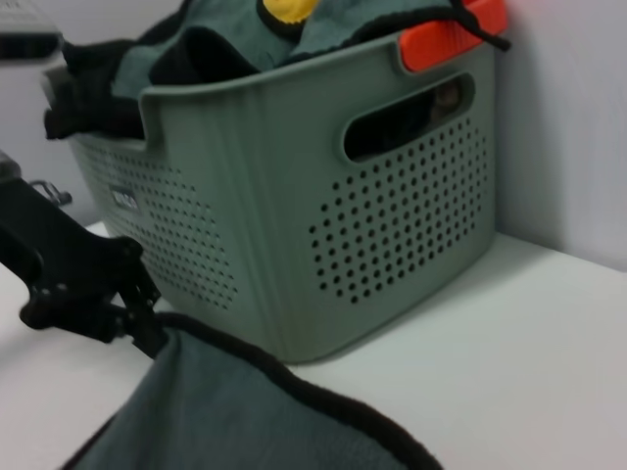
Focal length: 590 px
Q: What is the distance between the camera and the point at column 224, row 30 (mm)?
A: 485 millimeters or so.
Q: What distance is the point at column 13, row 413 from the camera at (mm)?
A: It's roughly 409 millimeters from the lens.
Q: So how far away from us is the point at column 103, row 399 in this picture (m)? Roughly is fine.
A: It's roughly 0.41 meters from the lens.
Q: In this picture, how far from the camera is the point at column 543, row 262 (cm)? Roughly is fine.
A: Around 47 centimeters.
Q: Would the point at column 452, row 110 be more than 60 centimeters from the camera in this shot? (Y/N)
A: N
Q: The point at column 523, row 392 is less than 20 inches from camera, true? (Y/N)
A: Y
